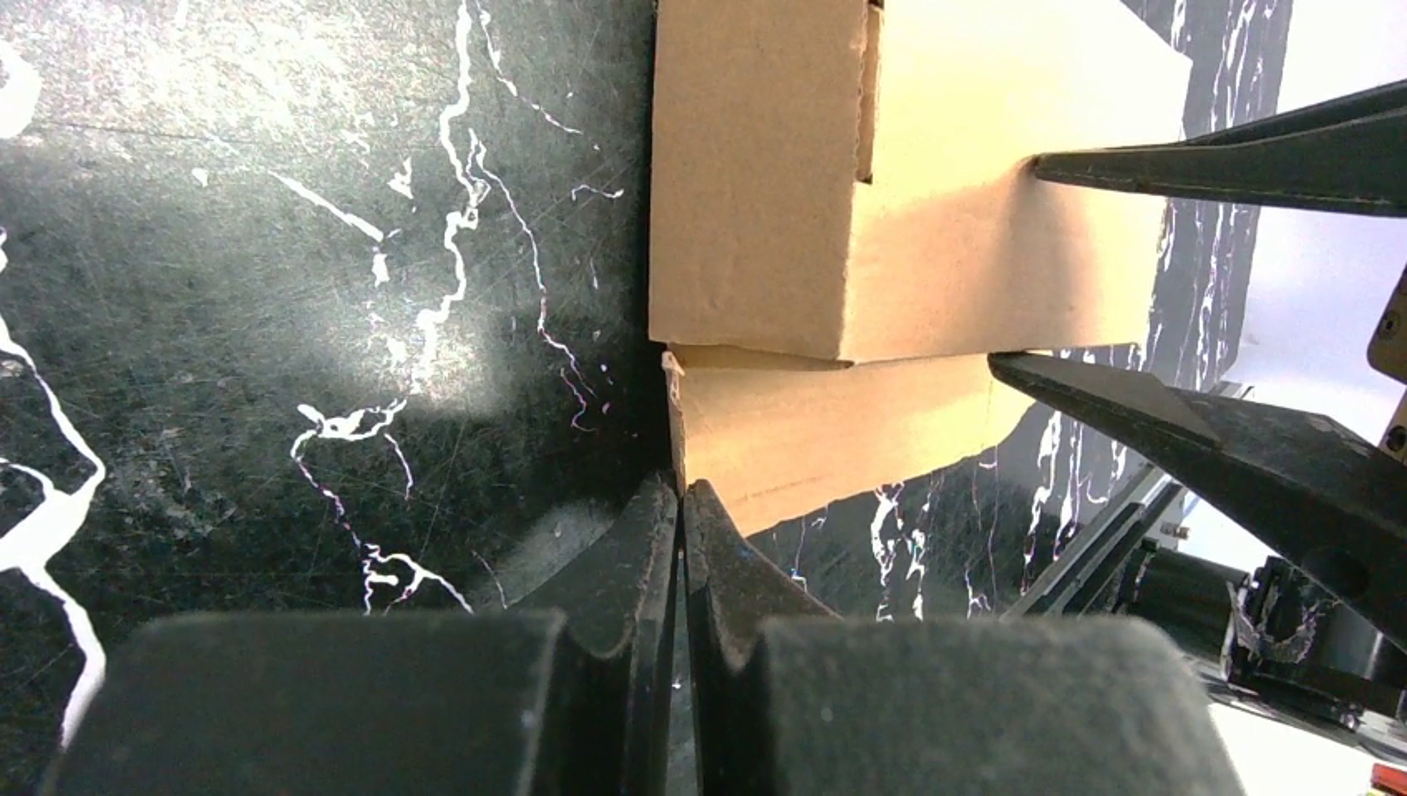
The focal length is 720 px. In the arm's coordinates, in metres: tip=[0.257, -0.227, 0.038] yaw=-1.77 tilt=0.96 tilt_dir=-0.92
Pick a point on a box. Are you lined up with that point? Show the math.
Box: pixel (861, 239)
Going straight down, the gripper lands at: (612, 466)
Gap right in the image: about 0.016 m
Gap up in the image: about 0.050 m
Image right, in the arm's axes = (cos(yaw), sin(yaw)) = (cos(-1.77), sin(-1.77)) = (-0.198, -0.980)
Image up, in the arm's axes = (-sin(yaw), cos(yaw)) = (0.980, -0.198)
Move = gap right * image right + gap up * image up = 0.016 * (-0.198, -0.980) + 0.050 * (0.980, -0.198) = (0.046, -0.026) m
Target = tip + move = (0.257, -0.227) + (0.046, -0.026) = (0.303, -0.253) m
Length of the move = sqrt(0.046^2 + (-0.026)^2) = 0.053 m
Lined up (within 0.02 m)? 0.053 >= 0.02, so no
